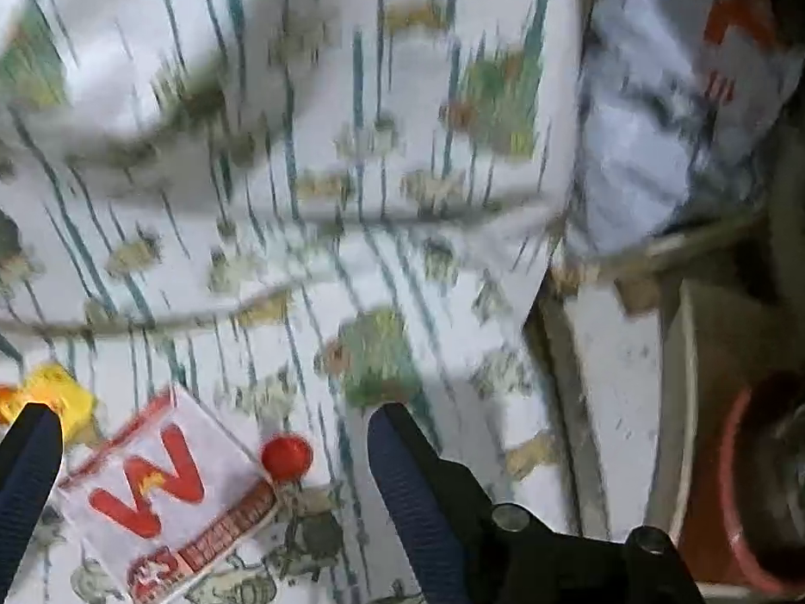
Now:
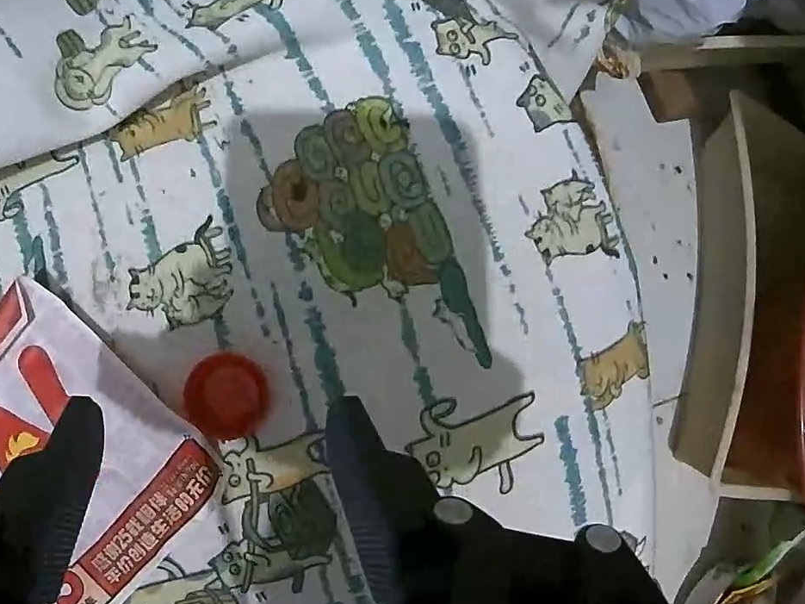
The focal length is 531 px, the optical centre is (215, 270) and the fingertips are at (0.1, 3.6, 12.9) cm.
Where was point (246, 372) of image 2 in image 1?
[298, 446]
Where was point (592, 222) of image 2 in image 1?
[514, 374]
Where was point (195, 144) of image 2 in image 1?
[282, 326]
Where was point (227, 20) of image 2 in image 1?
[307, 256]
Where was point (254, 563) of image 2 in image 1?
[290, 560]
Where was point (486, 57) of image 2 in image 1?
[454, 281]
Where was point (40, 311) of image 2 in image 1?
[180, 404]
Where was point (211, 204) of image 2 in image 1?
[288, 359]
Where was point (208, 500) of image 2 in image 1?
[267, 517]
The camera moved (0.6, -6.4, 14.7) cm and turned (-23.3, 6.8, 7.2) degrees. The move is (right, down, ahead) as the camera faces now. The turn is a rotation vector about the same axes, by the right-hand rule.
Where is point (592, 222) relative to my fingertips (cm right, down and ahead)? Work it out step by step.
Same point in image 1: (514, 374)
Lens distortion: too large to triangulate
Depth by eye ≈ 16.9 cm
Right of the camera ≈ 14.8 cm
Down from the camera ≈ -1.9 cm
From the fingertips = (right, down, depth) - fingertips = (14.8, -1.9, 16.9) - (0.1, 3.6, 12.9) = (14.7, -5.5, 4.0) cm
Is that point where the fingertips would close? no
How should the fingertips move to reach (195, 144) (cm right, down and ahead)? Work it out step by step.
Same point in image 1: (282, 326)
Lens distortion: small
Without the rotation = (282, 326) rotated by (23.3, -6.8, -7.2) degrees = (212, 100)
Shift in y = 100 - 144 = -44 px
Pixels from centre = 100 - 270 = -170 px
Depth = (focal length × move down - pixels from centre × move ahead) / shift = (531 × (-6.4) - (-170) × 14.7) / (-44) = (-3398.4 - (-2499)) / (-44) = -899.4 / (-44) = 20.4 cm
Right of the camera = (x - centre x) × depth / focal length = (195 - 215) × 20.4 / 531 = -0.8 cm
Down from the camera = (y - centre y) × depth / focal length = (144 - 270) × 20.4 / 531 = -4.8 cm
From the fingertips = (right, down, depth) - fingertips = (-0.8, -4.8, 20.4) - (0.1, 3.6, 12.9) = (-0.9, -8.4, 7.5) cm
Is that point where the fingertips would close? no
